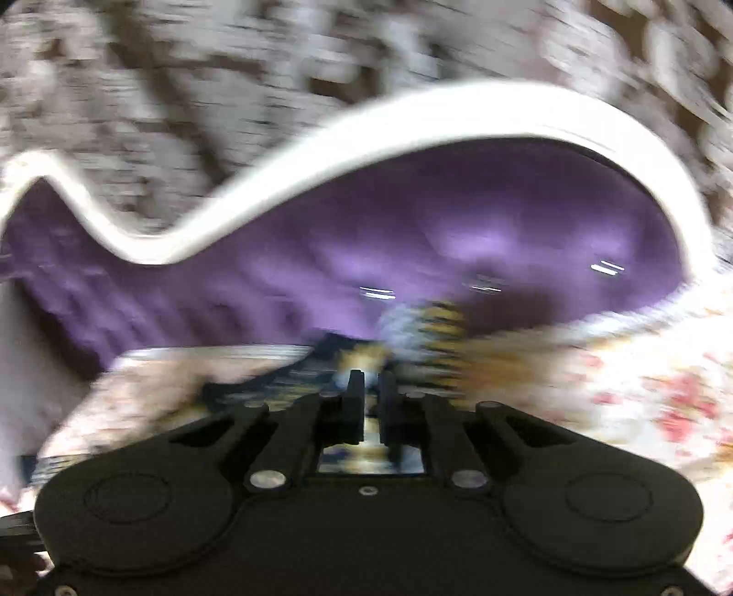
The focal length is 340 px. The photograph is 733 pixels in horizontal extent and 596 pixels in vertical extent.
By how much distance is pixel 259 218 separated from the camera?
0.307 m

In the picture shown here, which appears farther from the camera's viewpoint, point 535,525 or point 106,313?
point 106,313

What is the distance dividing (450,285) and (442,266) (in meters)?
0.017

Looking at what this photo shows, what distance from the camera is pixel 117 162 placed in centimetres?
36.5

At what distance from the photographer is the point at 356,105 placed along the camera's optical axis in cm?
23.7

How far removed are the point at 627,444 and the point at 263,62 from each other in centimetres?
37.2

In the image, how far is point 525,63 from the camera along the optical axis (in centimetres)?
17.8

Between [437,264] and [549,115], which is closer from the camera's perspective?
[549,115]

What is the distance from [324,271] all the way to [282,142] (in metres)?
0.126

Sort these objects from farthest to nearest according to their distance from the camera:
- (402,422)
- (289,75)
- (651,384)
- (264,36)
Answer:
(289,75) → (264,36) → (651,384) → (402,422)

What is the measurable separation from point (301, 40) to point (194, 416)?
0.366m

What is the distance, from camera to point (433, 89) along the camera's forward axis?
0.672 feet

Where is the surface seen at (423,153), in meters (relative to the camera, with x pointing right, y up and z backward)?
(0.037, 0.104, -0.220)

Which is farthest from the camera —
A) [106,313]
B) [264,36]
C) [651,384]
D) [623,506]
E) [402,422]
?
[106,313]

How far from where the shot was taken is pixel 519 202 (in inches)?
7.95

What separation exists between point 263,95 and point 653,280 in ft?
1.139

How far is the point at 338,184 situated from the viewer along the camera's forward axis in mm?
255

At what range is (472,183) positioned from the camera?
0.210 m

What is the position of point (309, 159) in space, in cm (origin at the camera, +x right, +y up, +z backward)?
(-5.2, 12.0, -26.6)

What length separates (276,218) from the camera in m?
0.292

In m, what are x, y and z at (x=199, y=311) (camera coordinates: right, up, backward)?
(-0.227, -0.012, -0.412)

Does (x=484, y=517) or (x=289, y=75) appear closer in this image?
(x=484, y=517)

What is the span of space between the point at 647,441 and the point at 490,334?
14.4 centimetres
